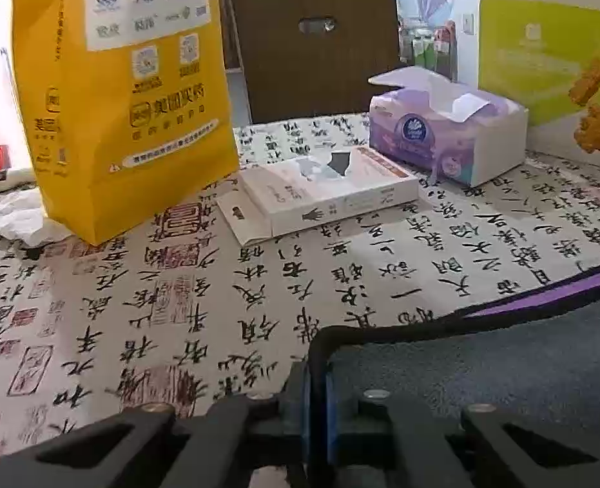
closest between the spot at x=153, y=350 and the spot at x=9, y=134:
the spot at x=153, y=350
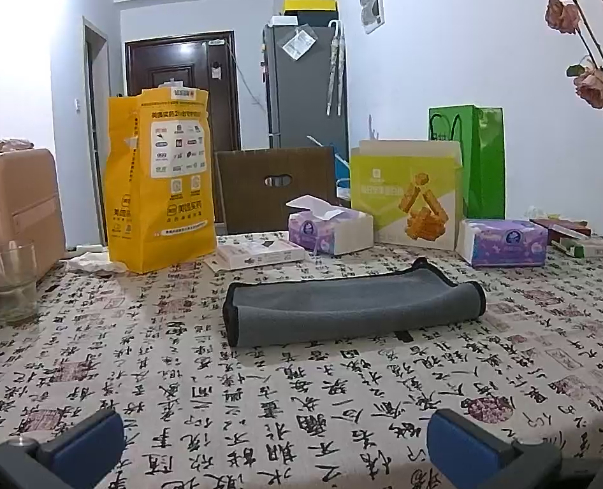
closest between the spot at x=497, y=72 and the spot at x=14, y=302:
the spot at x=14, y=302
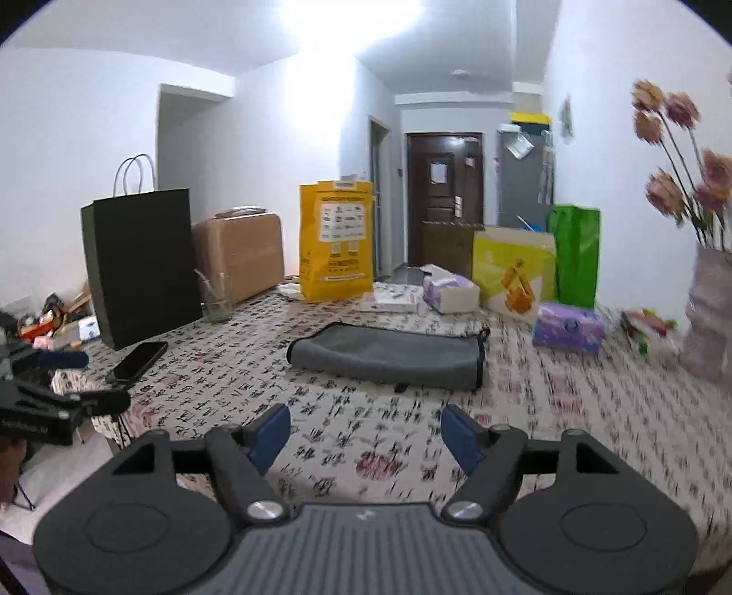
closest between the spot at x=493, y=300 and the spot at x=527, y=218:
the spot at x=493, y=300
